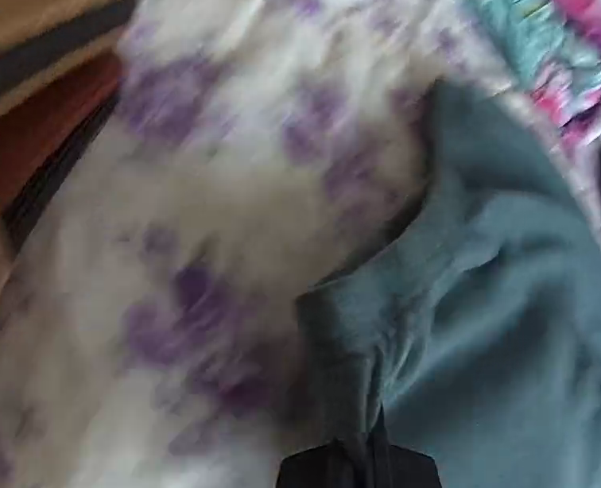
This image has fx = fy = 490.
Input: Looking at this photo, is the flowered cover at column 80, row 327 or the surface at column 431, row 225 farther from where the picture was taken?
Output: the surface at column 431, row 225
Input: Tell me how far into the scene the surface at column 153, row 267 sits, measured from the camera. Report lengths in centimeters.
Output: 11.0 centimeters
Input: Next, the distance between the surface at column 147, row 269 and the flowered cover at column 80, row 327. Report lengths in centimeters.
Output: 2.2 centimeters
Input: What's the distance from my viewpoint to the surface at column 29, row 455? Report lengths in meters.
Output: 0.075 meters
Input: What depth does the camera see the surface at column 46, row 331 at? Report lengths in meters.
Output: 0.088 meters
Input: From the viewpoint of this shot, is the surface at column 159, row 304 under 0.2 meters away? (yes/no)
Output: yes
